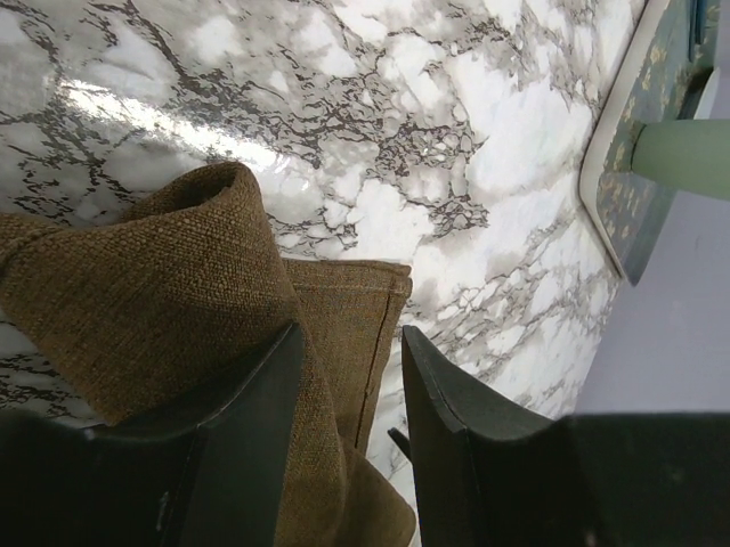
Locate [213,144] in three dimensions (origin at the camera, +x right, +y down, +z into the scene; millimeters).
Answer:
(-45, -40, 131)

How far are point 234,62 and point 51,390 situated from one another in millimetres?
104

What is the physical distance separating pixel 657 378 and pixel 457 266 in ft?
2.02

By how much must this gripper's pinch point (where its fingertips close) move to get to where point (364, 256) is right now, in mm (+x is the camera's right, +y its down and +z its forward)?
(5, -29, 52)

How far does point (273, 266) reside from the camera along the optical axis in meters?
0.14

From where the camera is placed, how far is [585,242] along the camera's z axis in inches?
18.47

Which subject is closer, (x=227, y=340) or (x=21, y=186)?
(x=21, y=186)

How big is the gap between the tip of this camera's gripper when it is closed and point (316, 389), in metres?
0.03

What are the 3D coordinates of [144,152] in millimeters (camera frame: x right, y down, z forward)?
(-59, -34, 117)

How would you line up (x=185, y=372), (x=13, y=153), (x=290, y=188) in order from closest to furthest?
(x=13, y=153), (x=185, y=372), (x=290, y=188)

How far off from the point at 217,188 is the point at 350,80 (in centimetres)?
6.8

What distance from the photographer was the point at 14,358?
0.11m

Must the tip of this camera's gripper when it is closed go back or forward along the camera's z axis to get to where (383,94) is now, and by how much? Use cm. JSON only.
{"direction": "forward", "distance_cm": 2.8}

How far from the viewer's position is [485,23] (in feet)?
0.70

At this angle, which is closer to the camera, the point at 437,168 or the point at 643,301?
the point at 437,168

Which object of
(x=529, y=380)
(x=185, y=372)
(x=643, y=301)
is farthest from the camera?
(x=643, y=301)

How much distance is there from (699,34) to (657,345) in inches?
17.35

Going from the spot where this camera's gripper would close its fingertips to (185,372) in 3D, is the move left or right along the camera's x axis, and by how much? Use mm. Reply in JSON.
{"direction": "left", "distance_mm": 45}

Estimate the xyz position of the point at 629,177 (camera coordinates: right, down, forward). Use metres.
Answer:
(0.292, -0.114, 0.495)

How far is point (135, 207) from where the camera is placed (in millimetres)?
118

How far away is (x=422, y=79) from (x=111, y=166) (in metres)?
0.13

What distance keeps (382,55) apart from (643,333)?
2.375ft

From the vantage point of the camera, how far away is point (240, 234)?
0.12m

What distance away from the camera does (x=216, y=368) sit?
0.428 ft

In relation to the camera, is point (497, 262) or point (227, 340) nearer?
point (227, 340)

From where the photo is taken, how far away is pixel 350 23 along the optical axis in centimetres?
15.3

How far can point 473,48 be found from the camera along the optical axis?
212mm
